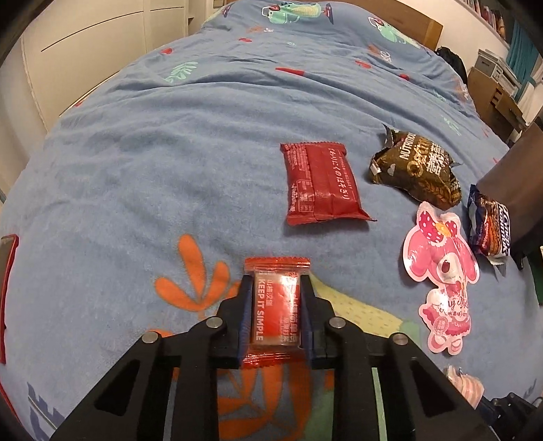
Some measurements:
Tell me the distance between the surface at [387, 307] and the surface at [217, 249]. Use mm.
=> 102 millimetres
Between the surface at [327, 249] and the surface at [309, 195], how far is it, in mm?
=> Approximately 33 millimetres.
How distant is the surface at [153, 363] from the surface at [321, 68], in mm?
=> I'd say 426 millimetres.
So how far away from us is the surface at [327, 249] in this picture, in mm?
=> I'd estimate 117 millimetres.
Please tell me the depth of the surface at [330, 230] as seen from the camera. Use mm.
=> The camera is 123 millimetres from the surface at [330, 230].
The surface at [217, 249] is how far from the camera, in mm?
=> About 111 millimetres.
